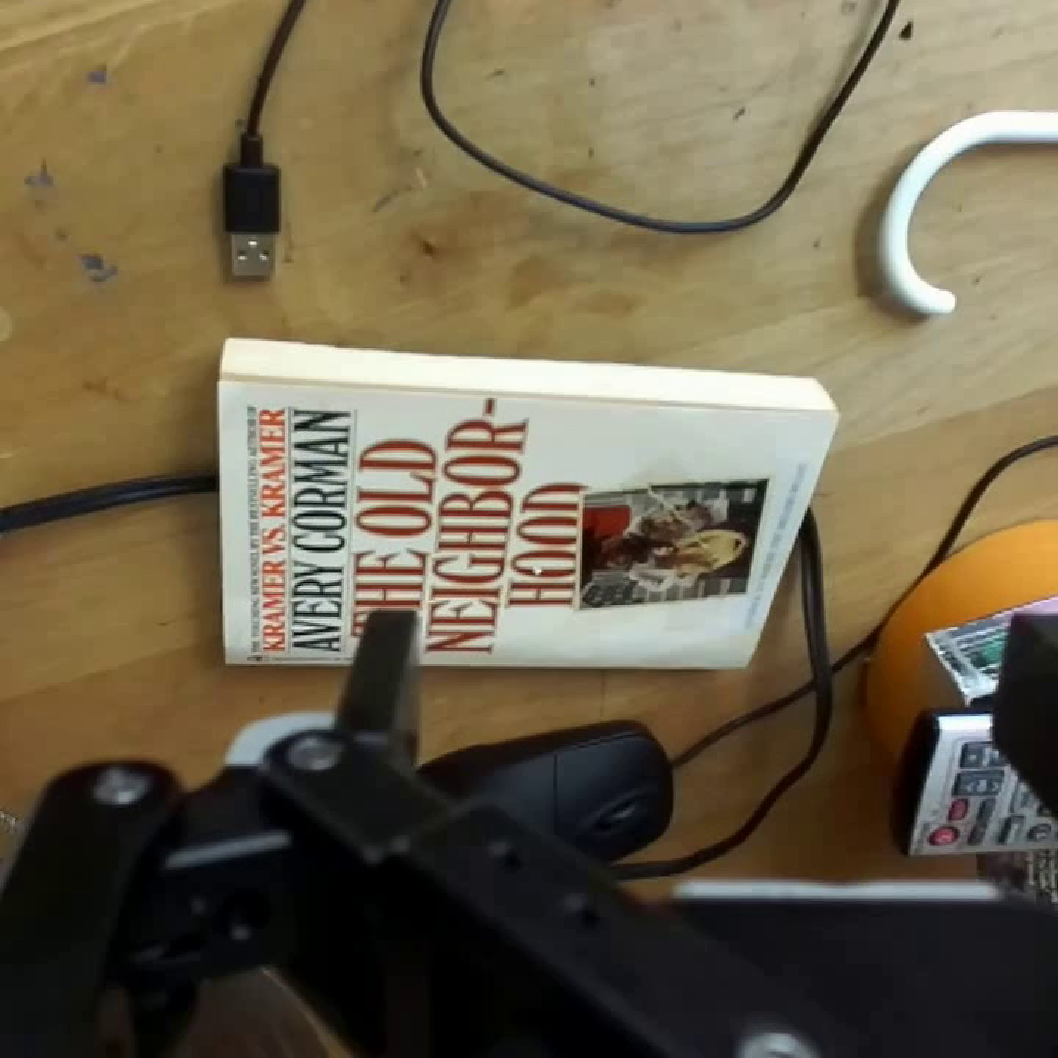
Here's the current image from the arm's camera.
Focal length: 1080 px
(1) Which one is deeper in the image, the black mouse or the white book?
Solution: The black mouse
(2) What size is the white book along its longest edge?
Solution: 17.8 centimetres
(3) How far off is the black mouse near (567, 786) from the white book near (437, 498)?
Solution: 12.5 centimetres
